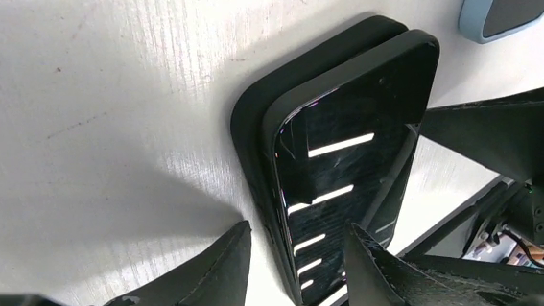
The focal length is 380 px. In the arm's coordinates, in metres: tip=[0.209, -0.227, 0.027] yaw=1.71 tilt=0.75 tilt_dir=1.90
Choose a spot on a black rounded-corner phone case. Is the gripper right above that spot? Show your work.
Black rounded-corner phone case: at (357, 91)
Spot straight below the gripper: (296, 229)
Offset right in the picture ≈ 0.019 m
Offset up in the picture ≈ 0.057 m
Picture right, in the arm's axes = (cos(yaw), sin(yaw)) = (cos(1.71), sin(1.71)) = (-0.139, 0.990)
Picture up, in the arm's axes = (-sin(yaw), cos(yaw)) = (-0.990, -0.139)
Move = offset right · picture right + offset up · picture up = 0.019 · (-0.139, 0.990) + 0.057 · (-0.990, -0.139) = (-0.059, 0.011) m
Target = tip + move = (0.209, -0.227) + (-0.059, 0.011) = (0.150, -0.216) m
Length of the move = √((-0.059)² + 0.011²) = 0.060 m
Lined up (within 0.02 m)? 0.060 ≥ 0.02, so no
